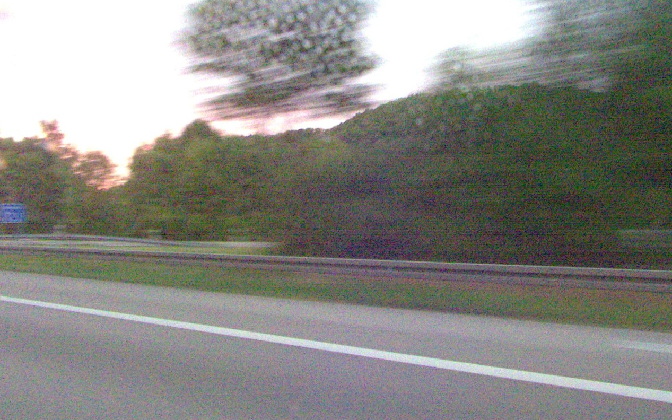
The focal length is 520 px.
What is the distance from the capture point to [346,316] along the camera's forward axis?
333 inches

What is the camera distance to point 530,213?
12.0 m

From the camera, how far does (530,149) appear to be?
12.2 meters

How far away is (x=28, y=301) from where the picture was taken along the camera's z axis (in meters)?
10.7

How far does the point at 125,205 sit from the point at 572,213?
47.5 metres

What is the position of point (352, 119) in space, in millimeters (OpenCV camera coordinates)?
(681, -3328, 19889)

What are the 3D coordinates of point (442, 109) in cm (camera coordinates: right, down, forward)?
(281, -254, 1362)

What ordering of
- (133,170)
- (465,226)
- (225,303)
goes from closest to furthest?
(225,303), (465,226), (133,170)

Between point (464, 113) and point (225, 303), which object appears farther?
point (464, 113)

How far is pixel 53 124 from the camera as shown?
216 ft

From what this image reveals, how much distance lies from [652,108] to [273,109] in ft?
42.6

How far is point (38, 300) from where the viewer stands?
35.3ft

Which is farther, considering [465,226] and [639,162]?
[465,226]

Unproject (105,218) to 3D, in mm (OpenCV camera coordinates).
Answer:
(-22792, 873, 53500)

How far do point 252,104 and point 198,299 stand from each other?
7771 millimetres

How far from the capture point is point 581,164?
11.4 m

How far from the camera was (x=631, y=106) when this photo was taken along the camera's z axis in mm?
11684

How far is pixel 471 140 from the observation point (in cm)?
1331

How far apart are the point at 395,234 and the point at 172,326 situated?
7.65 meters

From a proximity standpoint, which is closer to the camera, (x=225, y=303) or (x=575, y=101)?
(x=225, y=303)

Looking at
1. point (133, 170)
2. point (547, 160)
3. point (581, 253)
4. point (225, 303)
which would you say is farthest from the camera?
point (133, 170)

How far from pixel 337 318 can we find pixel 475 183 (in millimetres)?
6326

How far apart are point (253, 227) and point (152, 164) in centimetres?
1235
